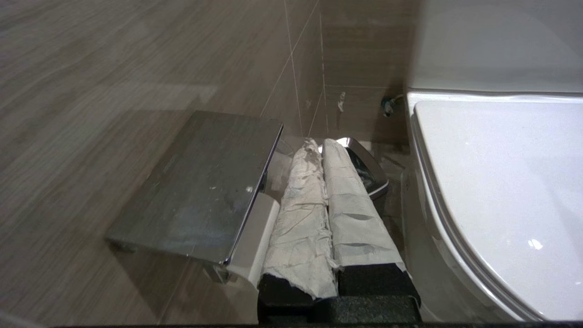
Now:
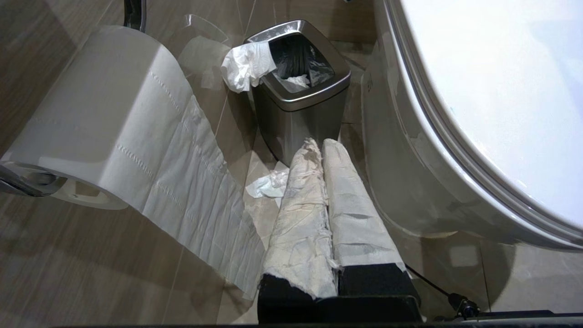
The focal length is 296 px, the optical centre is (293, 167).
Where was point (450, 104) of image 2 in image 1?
[462, 223]
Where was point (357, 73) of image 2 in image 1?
[398, 171]
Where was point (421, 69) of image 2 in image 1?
[440, 193]
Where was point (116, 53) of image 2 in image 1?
[256, 208]
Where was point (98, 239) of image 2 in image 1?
[212, 307]
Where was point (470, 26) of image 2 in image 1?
[478, 160]
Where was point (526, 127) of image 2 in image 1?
[524, 244]
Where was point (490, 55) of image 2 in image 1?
[494, 184]
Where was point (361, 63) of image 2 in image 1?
[401, 162]
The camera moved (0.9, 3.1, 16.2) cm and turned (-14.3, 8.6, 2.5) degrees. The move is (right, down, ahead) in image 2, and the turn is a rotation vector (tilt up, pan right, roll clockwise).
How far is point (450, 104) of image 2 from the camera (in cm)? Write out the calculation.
Match in image 1: (462, 223)
Lens distortion: small
Corrected for the turn = (462, 223) rotated by (14.3, -8.6, -2.5) degrees = (406, 141)
Disparity in x = 406 - 450 = -44 px
Pixels from centre = 406 - 293 = 113 px
Depth = (focal length × move right - pixels from centre × move ahead) / disparity = (296 × 0.9 - 113 × 16.2) / (-44) = (266.4 - 1830.6) / (-44) = -1564.2 / (-44) = 35.6 cm
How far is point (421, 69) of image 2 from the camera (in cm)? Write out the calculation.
Match in image 1: (440, 193)
Lens distortion: small
Corrected for the turn = (440, 193) rotated by (14.3, -8.6, -2.5) degrees = (389, 114)
Disparity in y = 114 - 69 = 45 px
Pixels from centre = 114 - 167 = -53 px
Depth = (focal length × move down - pixels from centre × move ahead) / disparity = (296 × 3.1 - (-53) × 16.2) / 45 = (917.6 - (-858.6)) / 45 = 1776.2 / 45 = 39.5 cm
